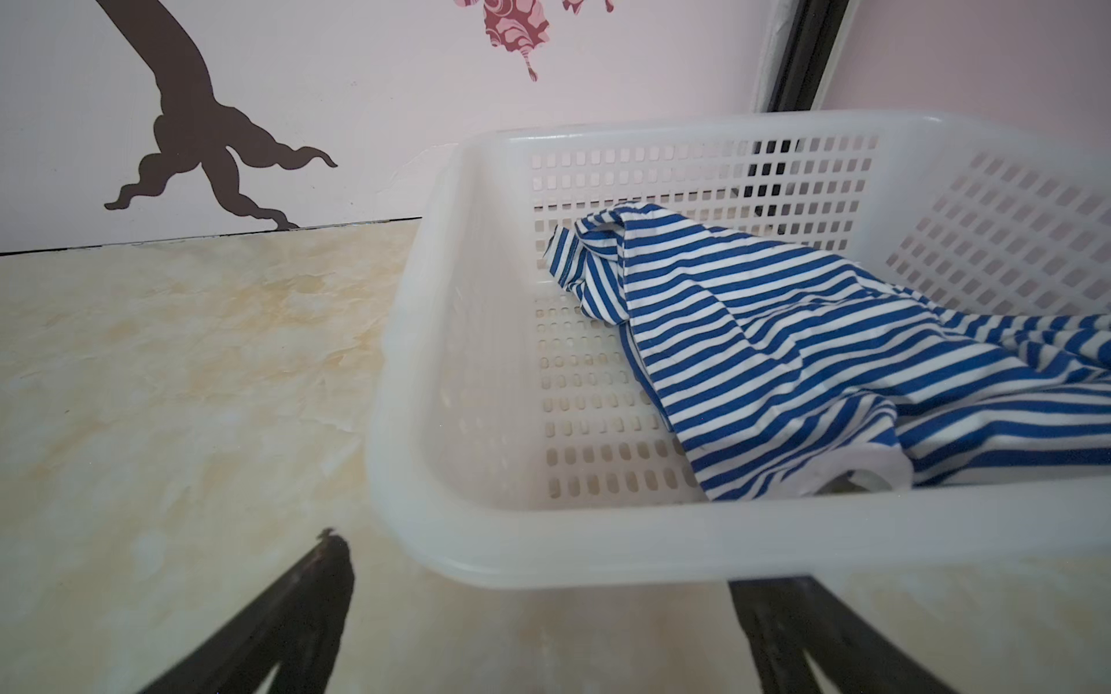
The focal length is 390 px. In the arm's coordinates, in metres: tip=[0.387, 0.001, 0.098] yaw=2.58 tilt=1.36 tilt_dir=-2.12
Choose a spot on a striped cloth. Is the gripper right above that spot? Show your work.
Striped cloth: at (808, 374)
Where the gripper would land: (535, 552)
Gap right in the picture ≈ 0.132 m
Gap up in the picture ≈ 0.094 m
Picture right, in the arm's axes = (cos(yaw), sin(yaw)) = (cos(2.58), sin(2.58)) = (-0.846, 0.533)
Picture up, in the arm's axes = (-sin(yaw), cos(yaw)) = (-0.533, -0.846)
Move = gap right * picture right + gap up * picture up = 0.132 * (-0.846, 0.533) + 0.094 * (-0.533, -0.846) = (-0.162, -0.009) m
New position = tip + move = (0.387, 0.001) + (-0.162, -0.009) = (0.225, -0.008) m
Distance to move = sqrt((-0.162)^2 + (-0.009)^2) = 0.162 m
Lined up (within 0.02 m)? 0.162 >= 0.02, so no
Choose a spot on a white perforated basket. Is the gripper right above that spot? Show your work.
White perforated basket: at (946, 179)
Where the gripper would land: (535, 552)
Gap right in the picture ≈ 0.279 m
Gap up in the picture ≈ 0.221 m
Picture right, in the arm's axes = (cos(yaw), sin(yaw)) = (cos(2.58), sin(2.58)) = (-0.846, 0.533)
Picture up, in the arm's axes = (-sin(yaw), cos(yaw)) = (-0.533, -0.846)
Move = gap right * picture right + gap up * picture up = 0.279 * (-0.846, 0.533) + 0.221 * (-0.533, -0.846) = (-0.354, -0.038) m
New position = tip + move = (0.387, 0.001) + (-0.354, -0.038) = (0.033, -0.037) m
Distance to move = sqrt((-0.354)^2 + (-0.038)^2) = 0.356 m
Lined up (within 0.02 m)? 0.356 >= 0.02, so no
